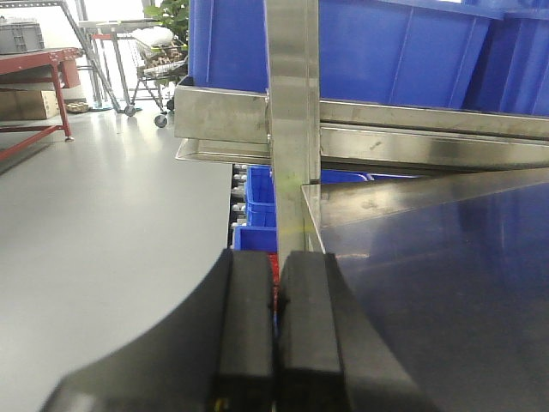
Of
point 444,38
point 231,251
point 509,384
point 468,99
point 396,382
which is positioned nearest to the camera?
point 396,382

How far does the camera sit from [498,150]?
586mm

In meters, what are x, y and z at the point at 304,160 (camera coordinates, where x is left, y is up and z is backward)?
(-0.050, 0.035, -0.548)

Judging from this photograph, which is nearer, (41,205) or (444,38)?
(444,38)

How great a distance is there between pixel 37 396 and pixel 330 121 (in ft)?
3.859

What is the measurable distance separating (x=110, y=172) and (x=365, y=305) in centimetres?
269.1

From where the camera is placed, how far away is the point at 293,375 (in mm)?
74

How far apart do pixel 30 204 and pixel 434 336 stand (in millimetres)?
2463

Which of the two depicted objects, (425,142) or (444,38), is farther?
(444,38)

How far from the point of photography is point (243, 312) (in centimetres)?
8.8

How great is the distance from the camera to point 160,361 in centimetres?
6.9

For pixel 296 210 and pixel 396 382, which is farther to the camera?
pixel 296 210

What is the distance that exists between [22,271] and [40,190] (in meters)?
0.959

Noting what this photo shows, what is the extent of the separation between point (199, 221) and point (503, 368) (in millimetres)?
1882

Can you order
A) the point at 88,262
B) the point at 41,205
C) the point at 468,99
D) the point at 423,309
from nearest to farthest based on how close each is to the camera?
the point at 423,309
the point at 468,99
the point at 88,262
the point at 41,205

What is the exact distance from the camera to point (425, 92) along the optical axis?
672 millimetres

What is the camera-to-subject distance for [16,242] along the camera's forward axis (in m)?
1.919

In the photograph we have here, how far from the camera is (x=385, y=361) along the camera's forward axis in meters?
0.074

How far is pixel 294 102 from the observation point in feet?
1.697

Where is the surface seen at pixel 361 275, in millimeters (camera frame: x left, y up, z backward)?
(-80, -73, -352)

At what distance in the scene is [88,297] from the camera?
1514mm

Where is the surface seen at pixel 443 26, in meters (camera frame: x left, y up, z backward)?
(-0.261, 0.237, -0.630)

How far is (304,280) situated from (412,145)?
51.7cm
